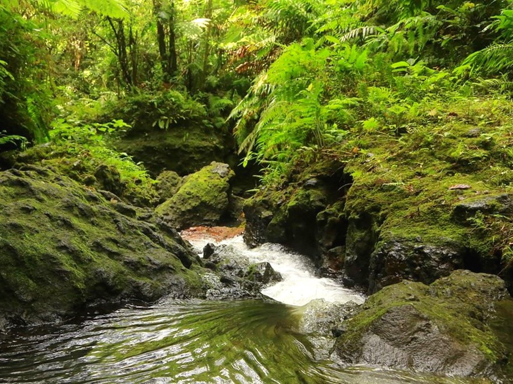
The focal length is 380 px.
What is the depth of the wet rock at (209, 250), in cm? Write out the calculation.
Edge pixels: (208, 243), (208, 258)
Physical size ≈ 22.6 cm
Size in the image = 258 − 243 = 15 px
Distance = focal length × physical size ÷ size in the image = 380 × 22.6 ÷ 15 = 572.5 cm
